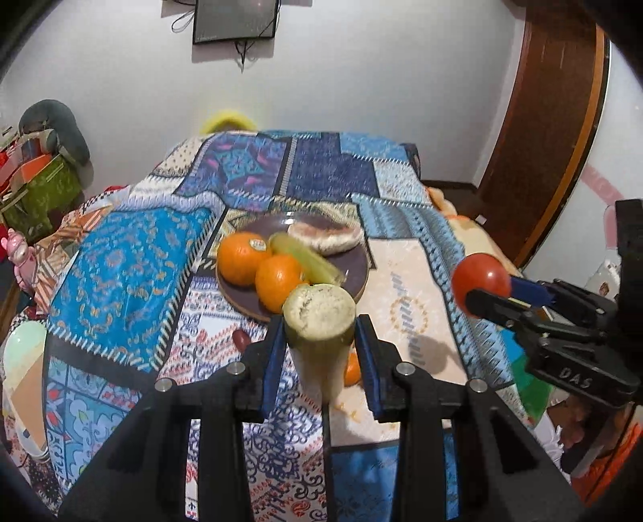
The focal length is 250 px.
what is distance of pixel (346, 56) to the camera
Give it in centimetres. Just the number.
99.9

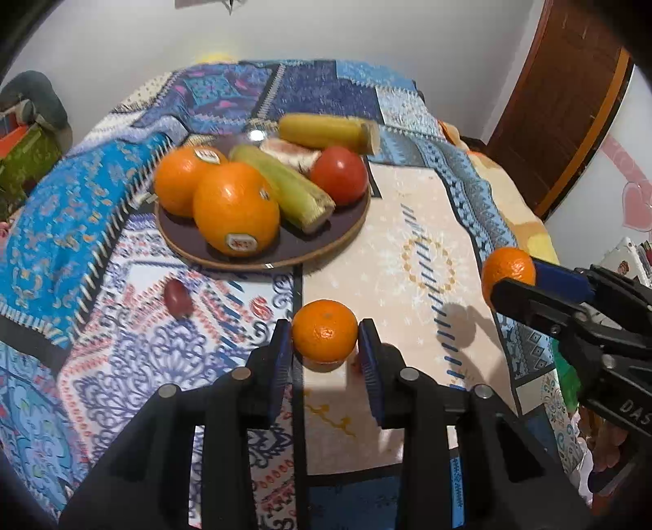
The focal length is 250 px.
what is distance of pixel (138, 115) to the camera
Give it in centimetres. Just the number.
26.2

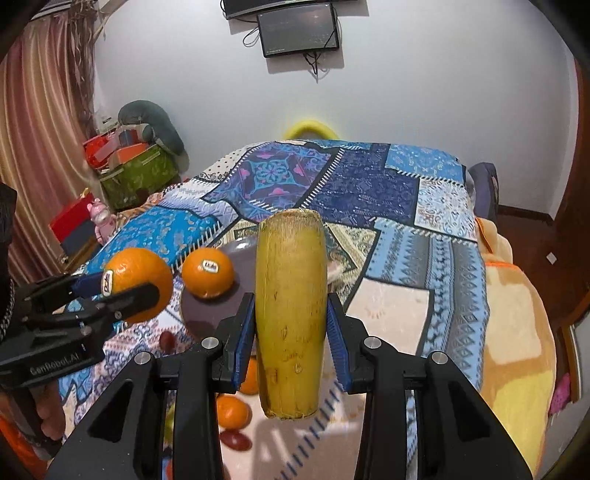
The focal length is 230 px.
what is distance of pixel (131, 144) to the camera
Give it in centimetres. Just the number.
112.7

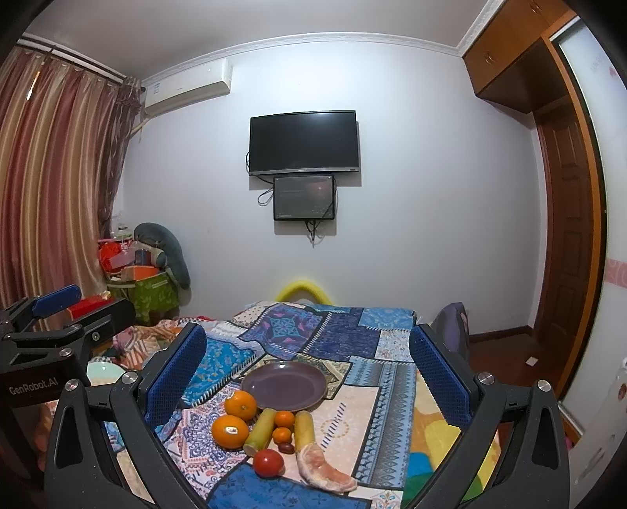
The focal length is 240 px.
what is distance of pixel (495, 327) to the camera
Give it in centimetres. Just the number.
154.2

